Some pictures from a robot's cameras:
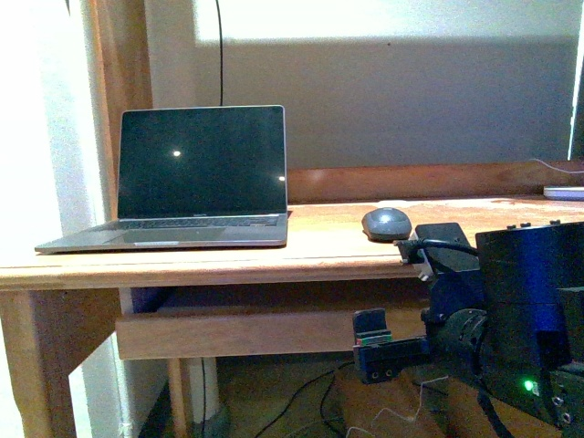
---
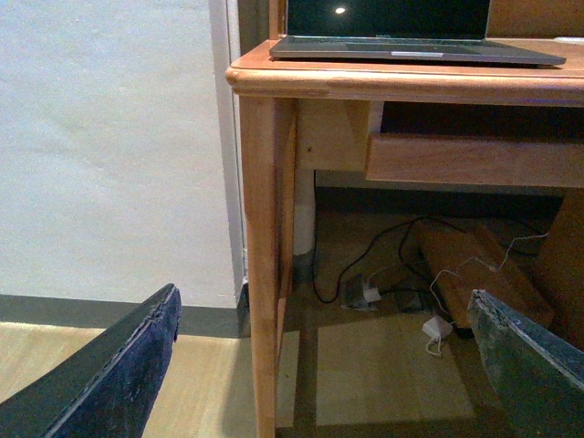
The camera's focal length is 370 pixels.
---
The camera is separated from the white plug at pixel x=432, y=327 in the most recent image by 38.6 in.
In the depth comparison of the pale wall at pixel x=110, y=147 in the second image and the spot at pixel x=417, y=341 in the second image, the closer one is the pale wall at pixel x=110, y=147 in the second image.
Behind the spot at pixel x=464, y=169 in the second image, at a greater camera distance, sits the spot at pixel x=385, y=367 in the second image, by 21.2 in.
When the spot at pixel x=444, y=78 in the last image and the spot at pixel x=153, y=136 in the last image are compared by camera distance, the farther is the spot at pixel x=153, y=136 in the last image.
